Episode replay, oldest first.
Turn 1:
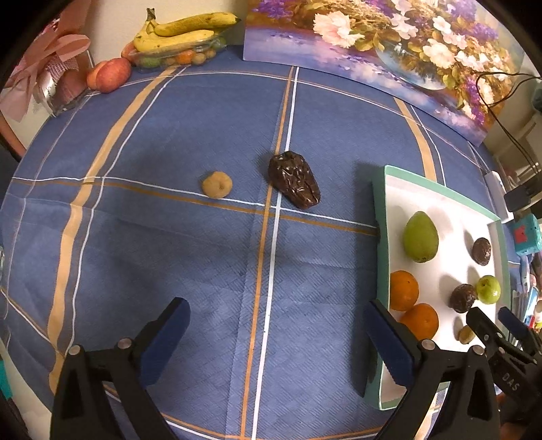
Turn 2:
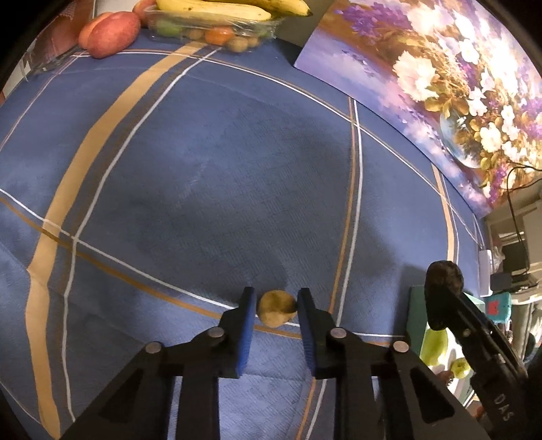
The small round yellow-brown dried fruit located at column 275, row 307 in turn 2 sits 12.1 centimeters from the camera.
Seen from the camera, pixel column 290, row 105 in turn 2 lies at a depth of 18.1 centimeters.
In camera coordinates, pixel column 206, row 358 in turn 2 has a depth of 6.2 centimeters.
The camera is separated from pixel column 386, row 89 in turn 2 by 20.8 centimeters.
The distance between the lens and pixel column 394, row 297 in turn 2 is 17.7 centimeters.
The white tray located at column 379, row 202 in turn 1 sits 18.4 centimeters from the camera.
